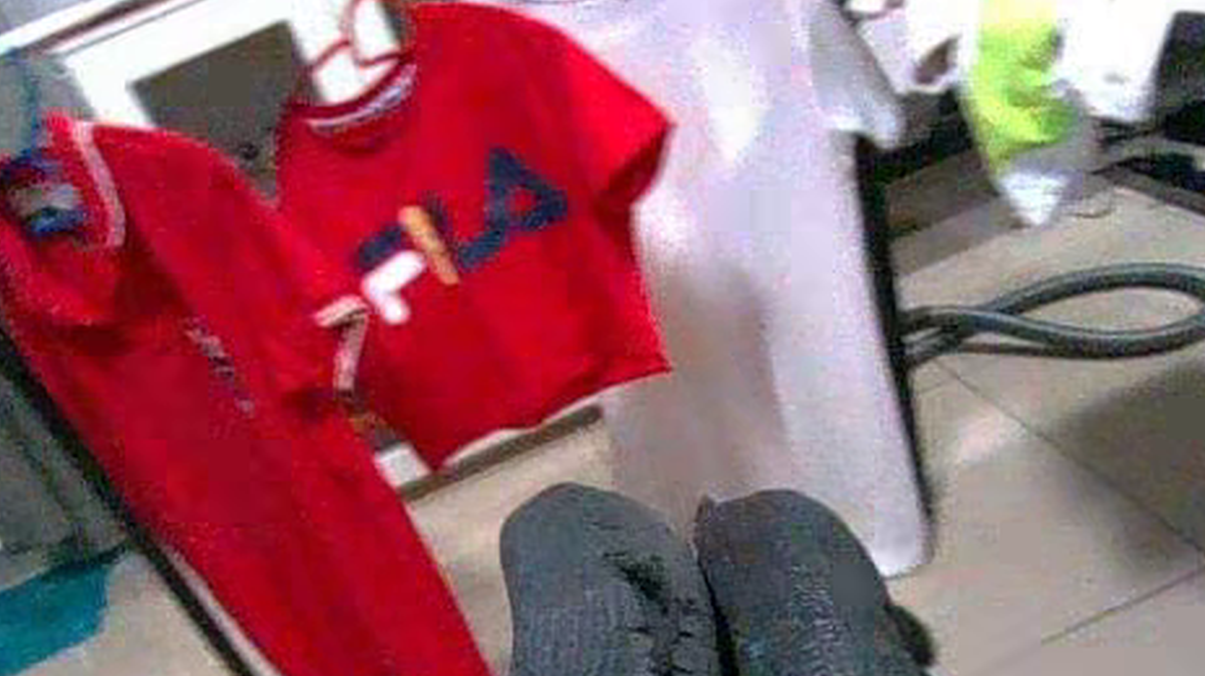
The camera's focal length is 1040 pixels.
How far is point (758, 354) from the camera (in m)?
1.086
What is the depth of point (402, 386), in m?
1.017
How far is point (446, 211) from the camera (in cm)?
94.0
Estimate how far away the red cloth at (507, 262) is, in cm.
90.3
